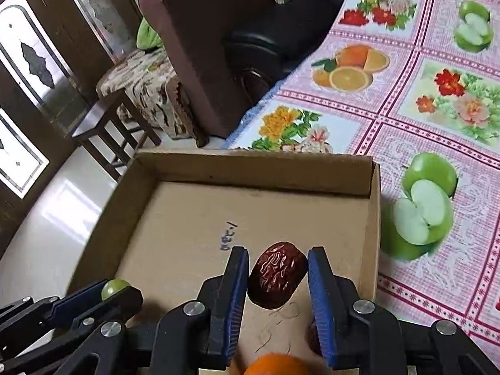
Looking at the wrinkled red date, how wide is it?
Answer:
around 2.2 cm
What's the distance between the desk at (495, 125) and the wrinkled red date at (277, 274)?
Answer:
around 22.2 cm
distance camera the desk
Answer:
around 18.4 cm
